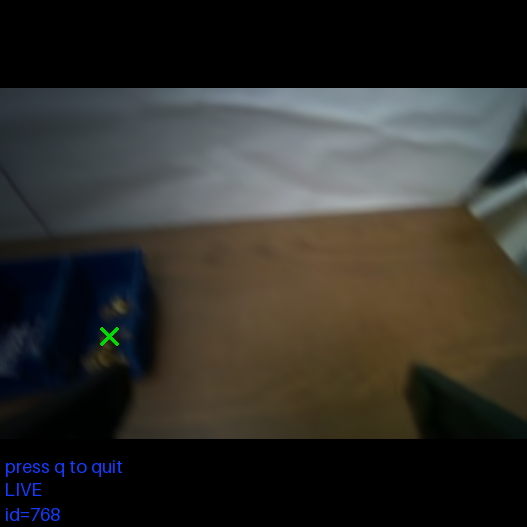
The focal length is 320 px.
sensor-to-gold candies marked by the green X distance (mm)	430
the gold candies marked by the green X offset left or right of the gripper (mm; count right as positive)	-227
